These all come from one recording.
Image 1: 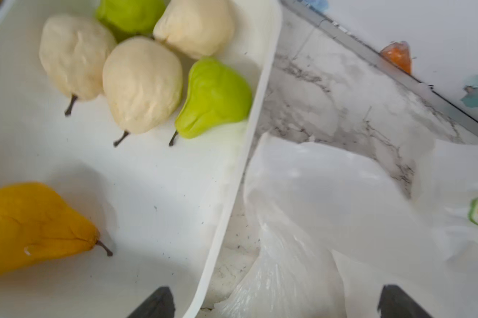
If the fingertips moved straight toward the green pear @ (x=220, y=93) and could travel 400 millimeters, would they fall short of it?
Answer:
No.
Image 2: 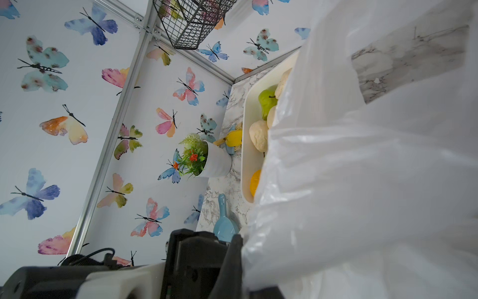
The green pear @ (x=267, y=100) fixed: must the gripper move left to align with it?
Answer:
No.
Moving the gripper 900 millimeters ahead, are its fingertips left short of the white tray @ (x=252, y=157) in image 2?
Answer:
No.
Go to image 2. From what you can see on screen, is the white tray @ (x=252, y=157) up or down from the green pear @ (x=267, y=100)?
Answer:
down
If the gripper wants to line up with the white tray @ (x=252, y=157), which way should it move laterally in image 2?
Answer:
right
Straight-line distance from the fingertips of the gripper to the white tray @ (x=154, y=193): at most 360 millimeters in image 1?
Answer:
Yes.
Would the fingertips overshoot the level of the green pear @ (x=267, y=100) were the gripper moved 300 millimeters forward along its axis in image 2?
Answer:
No.
